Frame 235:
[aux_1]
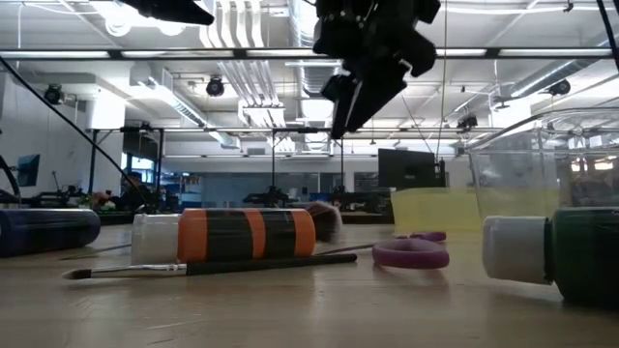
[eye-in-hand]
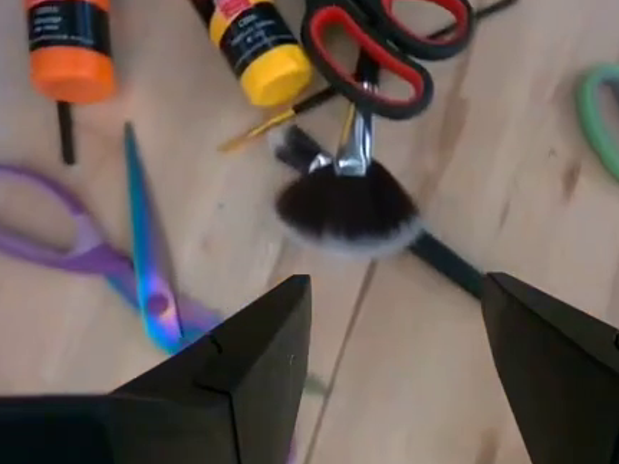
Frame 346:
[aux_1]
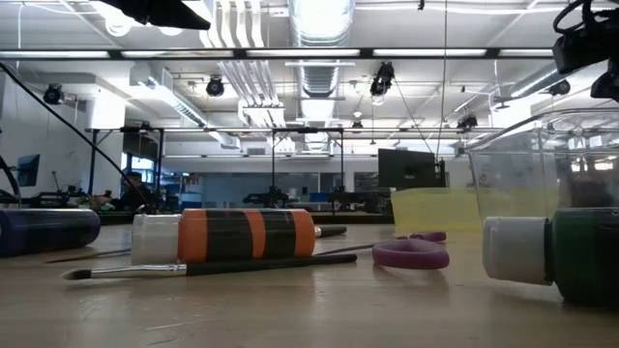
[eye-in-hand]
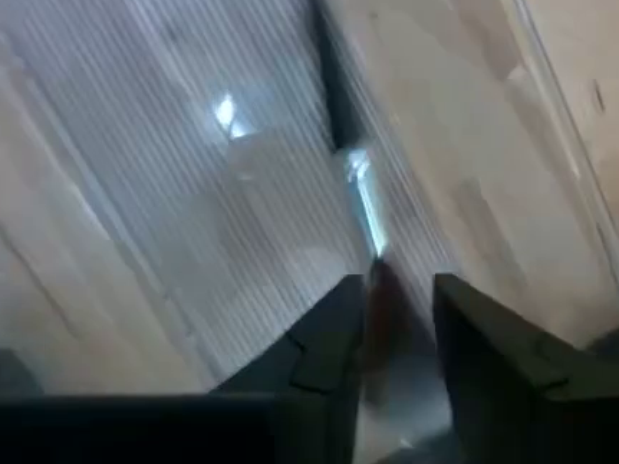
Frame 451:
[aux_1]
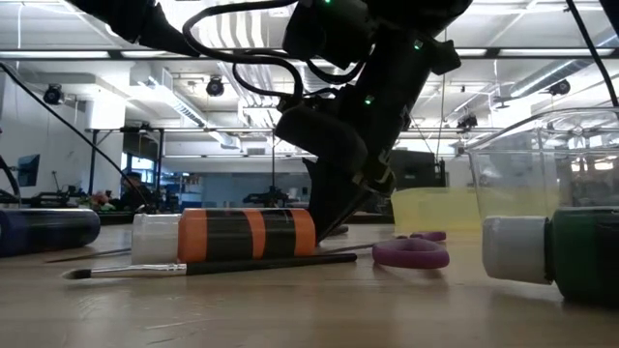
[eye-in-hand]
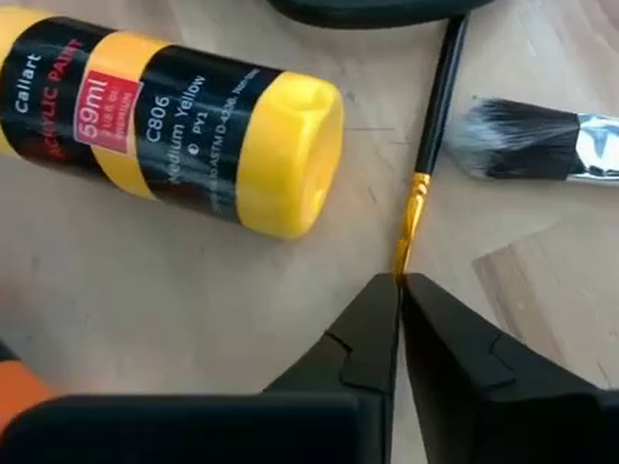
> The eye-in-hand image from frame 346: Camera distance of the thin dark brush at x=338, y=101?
18.8 cm
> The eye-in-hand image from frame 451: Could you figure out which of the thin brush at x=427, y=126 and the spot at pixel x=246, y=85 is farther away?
the thin brush at x=427, y=126
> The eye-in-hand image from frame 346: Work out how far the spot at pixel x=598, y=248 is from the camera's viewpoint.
19.6 cm
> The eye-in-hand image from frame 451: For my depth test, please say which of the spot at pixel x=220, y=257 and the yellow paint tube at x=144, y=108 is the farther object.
the spot at pixel x=220, y=257
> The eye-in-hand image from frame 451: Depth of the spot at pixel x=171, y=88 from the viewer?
9.1 cm
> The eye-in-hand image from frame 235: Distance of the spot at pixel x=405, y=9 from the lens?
23.4 cm
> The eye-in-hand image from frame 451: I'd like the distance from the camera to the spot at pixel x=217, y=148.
8.9 cm
